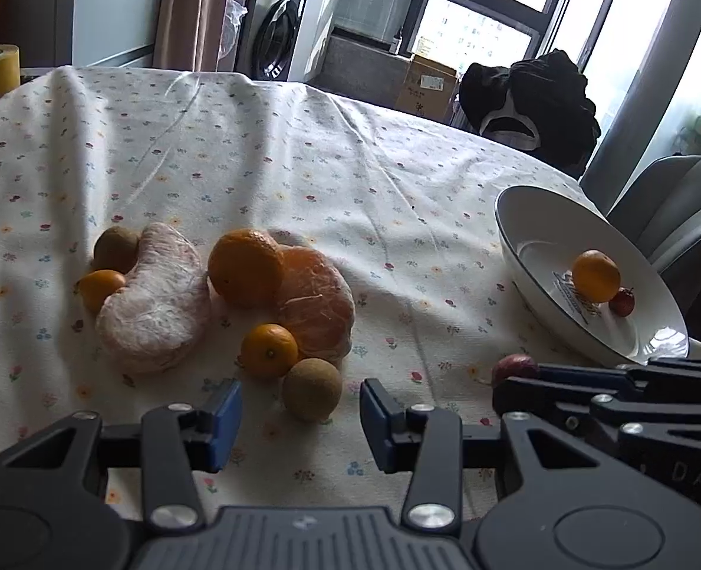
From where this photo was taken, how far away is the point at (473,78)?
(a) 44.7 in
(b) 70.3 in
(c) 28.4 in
(a)
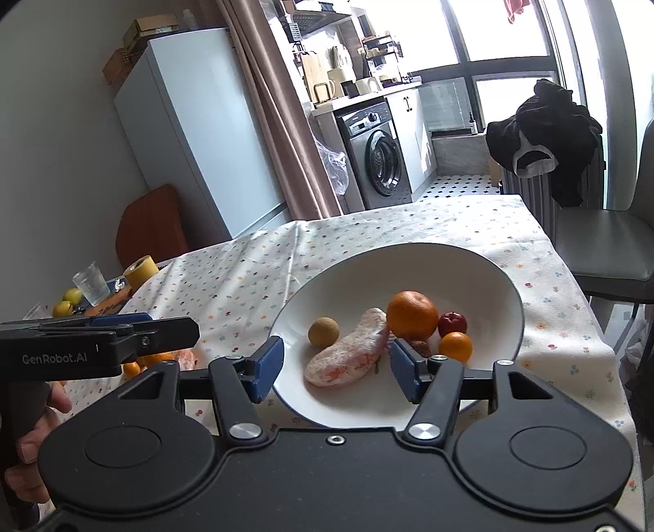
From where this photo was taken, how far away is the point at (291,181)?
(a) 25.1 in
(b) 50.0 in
(b)
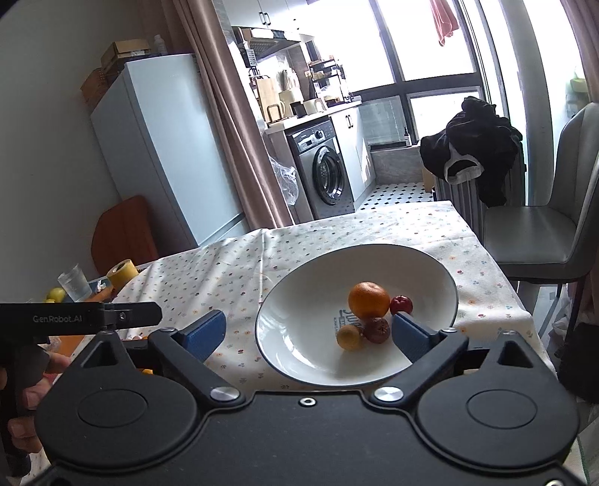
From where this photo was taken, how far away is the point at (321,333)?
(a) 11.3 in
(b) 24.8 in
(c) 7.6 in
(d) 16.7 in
(a)
